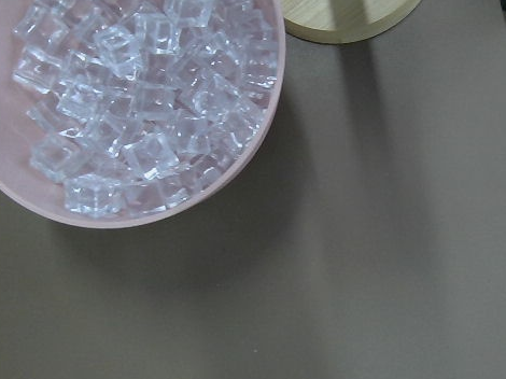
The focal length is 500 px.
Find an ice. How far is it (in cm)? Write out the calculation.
Pixel: (92, 195)
Edges: (65, 195), (122, 195)
Apparent size = 122 − 65 = 57 px
Actual size ≈ 3.3 cm
Distance = focal length × actual size / apparent size = 500 × 3.3 / 57 = 28.9 cm
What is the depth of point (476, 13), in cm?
36.6
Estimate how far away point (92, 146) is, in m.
0.328
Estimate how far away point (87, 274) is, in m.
0.376
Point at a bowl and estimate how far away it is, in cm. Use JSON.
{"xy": [1, 132], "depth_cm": 31.0}
